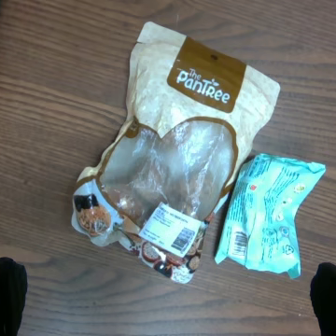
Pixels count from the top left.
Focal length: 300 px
<question>So how far away from us is the teal packet at (270, 214) in this picture? Reply in plain English.</question>
<answer>It's 0.29 meters away.</answer>
<question>So how far away from us is the beige Pantree snack bag at (189, 140) in this picture? Reply in plain English.</question>
<answer>It's 0.28 meters away.</answer>
<question>So how far away from us is point (246, 57) in this picture? Reply in plain English.</question>
<answer>It's 0.32 meters away.</answer>
<question>So how far away from us is point (159, 315) in this picture? Reply in plain English.</question>
<answer>It's 0.31 meters away.</answer>
<question>So how far away from us is point (125, 105) in this picture? Reply in plain English.</question>
<answer>It's 0.31 meters away.</answer>
<question>So how far away from us is point (246, 163) in this picture? Reply in plain English.</question>
<answer>It's 0.32 meters away.</answer>
<question>depth of point (270, 43)
Reply in plain English.</question>
<answer>Close to 0.32 meters.</answer>
<question>Next, the distance between the beige Pantree snack bag at (189, 140) and point (129, 108). Reply in plain English.</question>
<answer>Just about 0.06 meters.</answer>
